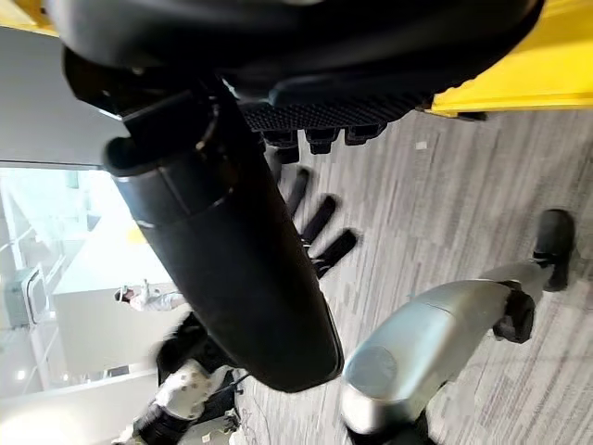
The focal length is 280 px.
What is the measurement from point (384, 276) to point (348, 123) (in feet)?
3.67

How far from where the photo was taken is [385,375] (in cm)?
30.5

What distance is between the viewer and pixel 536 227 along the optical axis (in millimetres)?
664

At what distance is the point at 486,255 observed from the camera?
2.517 feet

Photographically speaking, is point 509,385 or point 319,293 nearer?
point 319,293

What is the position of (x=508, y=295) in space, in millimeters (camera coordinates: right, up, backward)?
(316, -96, -414)

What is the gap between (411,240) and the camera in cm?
99.1

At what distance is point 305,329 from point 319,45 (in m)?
0.06

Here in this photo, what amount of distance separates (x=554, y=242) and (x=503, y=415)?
505 millimetres

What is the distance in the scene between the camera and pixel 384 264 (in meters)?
1.12

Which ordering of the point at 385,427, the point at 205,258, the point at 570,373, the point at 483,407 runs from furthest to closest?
1. the point at 483,407
2. the point at 570,373
3. the point at 385,427
4. the point at 205,258

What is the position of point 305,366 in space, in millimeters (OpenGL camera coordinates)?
(3, -37, -77)

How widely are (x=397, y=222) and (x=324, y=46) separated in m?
1.07

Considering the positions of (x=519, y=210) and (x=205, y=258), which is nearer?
(x=205, y=258)

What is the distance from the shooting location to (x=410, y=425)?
0.30 meters

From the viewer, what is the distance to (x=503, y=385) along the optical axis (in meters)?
0.75

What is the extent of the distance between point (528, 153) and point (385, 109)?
82.3 cm

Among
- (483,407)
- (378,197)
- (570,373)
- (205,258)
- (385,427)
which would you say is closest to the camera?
(205,258)

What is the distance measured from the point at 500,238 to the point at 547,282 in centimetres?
15.4

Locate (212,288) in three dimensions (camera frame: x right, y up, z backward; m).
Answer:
(-0.018, -0.013, -0.062)

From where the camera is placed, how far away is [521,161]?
0.69 metres

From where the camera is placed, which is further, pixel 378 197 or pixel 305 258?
pixel 378 197

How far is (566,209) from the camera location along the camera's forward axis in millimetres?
613
